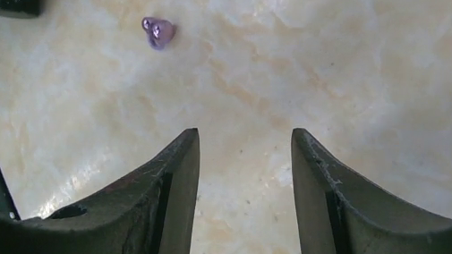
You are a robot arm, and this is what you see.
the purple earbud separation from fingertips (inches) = 7
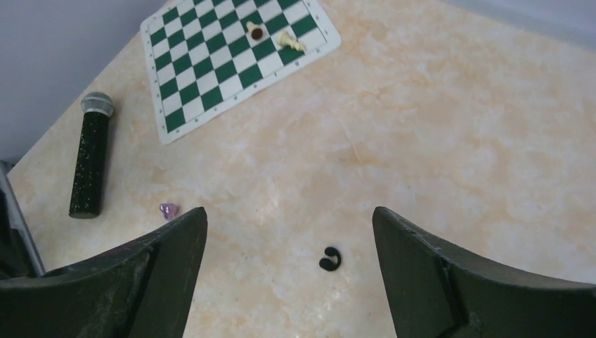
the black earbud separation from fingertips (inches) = 9
